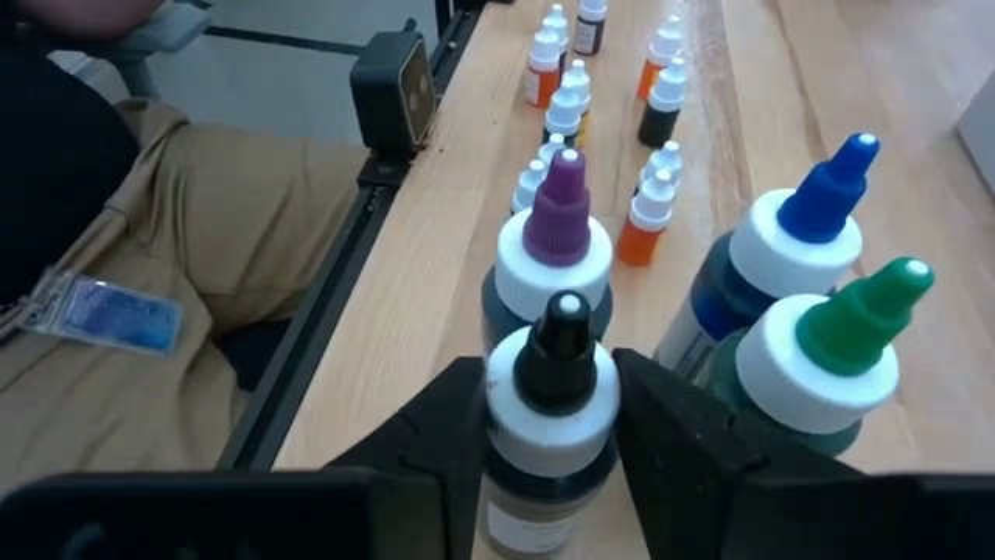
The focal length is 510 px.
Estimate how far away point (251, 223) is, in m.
0.58
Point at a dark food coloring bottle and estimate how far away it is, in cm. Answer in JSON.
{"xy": [554, 389], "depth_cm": 8.7}
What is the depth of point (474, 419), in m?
0.08
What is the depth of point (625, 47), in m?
0.36
